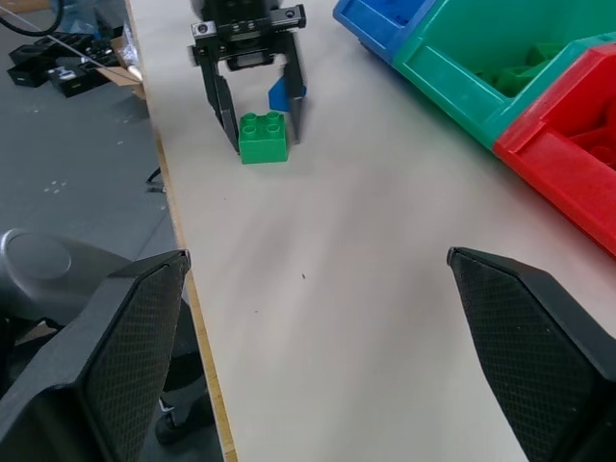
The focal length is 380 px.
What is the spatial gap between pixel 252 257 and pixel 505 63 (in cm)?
27.6

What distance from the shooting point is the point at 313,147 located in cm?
27.2

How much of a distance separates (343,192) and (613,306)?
14.9 cm

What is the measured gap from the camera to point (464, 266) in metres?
0.095

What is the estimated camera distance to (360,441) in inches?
5.72

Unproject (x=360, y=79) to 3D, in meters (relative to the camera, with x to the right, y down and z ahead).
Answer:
(0.050, -0.130, 0.331)

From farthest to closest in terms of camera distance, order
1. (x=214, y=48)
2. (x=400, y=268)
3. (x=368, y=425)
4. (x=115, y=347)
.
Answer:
1. (x=214, y=48)
2. (x=400, y=268)
3. (x=368, y=425)
4. (x=115, y=347)

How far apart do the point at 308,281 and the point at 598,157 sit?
17.4 cm

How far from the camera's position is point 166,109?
31.1 cm

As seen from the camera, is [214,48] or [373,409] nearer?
[373,409]

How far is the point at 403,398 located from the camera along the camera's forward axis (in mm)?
155

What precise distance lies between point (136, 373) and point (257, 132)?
0.680 ft

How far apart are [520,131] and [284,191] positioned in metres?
0.141

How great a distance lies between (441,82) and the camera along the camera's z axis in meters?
0.259

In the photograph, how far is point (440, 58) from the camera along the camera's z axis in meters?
0.263

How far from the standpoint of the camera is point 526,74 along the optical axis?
0.251m

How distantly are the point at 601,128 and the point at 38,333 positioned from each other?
1.522 feet

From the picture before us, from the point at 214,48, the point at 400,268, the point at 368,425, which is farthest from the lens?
the point at 214,48

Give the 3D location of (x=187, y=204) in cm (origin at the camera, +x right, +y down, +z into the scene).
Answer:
(-7.2, -1.5, 23.7)

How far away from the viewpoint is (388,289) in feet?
0.628

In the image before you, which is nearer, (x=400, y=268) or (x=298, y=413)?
(x=298, y=413)

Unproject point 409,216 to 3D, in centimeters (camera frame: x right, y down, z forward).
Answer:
(6.3, -0.7, 22.4)
